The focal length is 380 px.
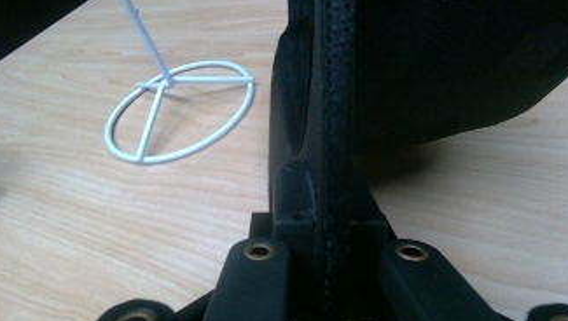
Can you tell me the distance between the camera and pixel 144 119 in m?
0.339

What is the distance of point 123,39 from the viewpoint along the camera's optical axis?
0.488 m

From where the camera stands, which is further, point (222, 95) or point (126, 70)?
point (126, 70)

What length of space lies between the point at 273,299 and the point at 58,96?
44.2 centimetres

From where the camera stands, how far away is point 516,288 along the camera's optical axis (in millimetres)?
168

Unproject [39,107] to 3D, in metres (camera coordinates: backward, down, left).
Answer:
(-0.407, -0.058, 0.266)

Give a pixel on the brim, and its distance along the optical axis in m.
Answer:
(325, 142), 0.067 m

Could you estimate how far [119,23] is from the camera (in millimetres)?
531

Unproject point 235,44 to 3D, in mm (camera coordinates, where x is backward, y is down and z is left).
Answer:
(-401, -121, 51)

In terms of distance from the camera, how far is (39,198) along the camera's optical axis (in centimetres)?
29.5

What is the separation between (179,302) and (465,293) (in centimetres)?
17.2

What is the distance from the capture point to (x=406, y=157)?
0.236 metres

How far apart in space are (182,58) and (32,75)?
0.724ft

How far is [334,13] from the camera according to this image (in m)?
0.062

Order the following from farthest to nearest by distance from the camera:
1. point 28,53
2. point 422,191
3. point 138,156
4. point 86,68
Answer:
point 28,53, point 86,68, point 138,156, point 422,191

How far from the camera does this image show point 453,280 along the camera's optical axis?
0.214 feet

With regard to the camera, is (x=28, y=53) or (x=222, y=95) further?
(x=28, y=53)

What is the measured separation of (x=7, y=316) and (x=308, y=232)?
23.5 cm
